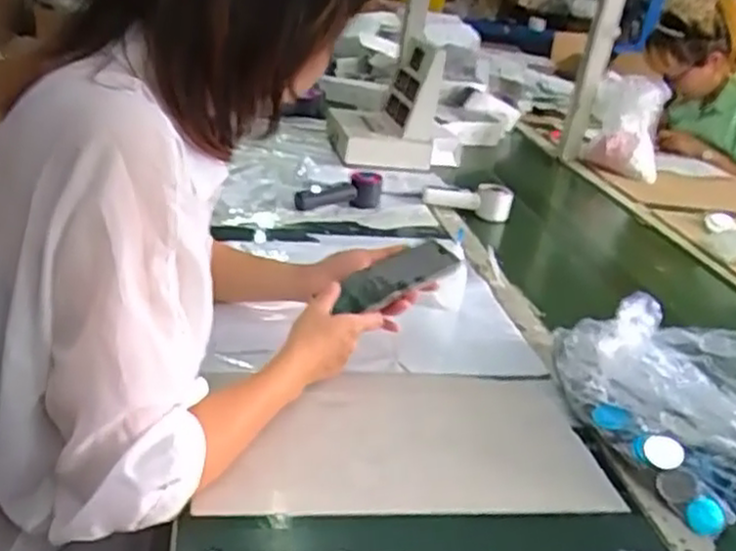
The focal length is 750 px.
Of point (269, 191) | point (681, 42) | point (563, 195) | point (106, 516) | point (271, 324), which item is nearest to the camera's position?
point (106, 516)

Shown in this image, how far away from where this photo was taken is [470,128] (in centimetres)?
190.5

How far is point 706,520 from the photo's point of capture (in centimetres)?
65.5

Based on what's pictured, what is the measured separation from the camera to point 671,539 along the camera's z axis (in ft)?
2.137

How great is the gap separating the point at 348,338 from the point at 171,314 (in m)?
0.261

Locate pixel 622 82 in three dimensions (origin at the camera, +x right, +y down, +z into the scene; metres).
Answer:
(0.594, -0.453, 1.832)

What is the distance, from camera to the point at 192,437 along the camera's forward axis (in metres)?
0.571

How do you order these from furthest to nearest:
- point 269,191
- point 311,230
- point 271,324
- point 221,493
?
1. point 269,191
2. point 311,230
3. point 271,324
4. point 221,493

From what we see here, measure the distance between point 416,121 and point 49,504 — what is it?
3.860ft

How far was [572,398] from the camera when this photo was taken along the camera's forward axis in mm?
799

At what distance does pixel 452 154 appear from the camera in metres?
1.667

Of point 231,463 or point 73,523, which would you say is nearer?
point 73,523

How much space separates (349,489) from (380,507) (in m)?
0.031

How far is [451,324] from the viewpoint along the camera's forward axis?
3.141ft

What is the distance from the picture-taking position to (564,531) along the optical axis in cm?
63.5

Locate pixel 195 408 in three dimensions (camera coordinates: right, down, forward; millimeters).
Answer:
(-141, 109, 605)

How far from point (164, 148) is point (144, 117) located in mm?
35

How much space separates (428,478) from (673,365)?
336mm

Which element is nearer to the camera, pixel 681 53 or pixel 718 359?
pixel 718 359

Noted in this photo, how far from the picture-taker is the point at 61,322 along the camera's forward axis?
1.732ft

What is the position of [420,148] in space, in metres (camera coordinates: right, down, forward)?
(0.104, -0.255, 1.525)

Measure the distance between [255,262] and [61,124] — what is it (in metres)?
0.412

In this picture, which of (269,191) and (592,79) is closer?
(269,191)
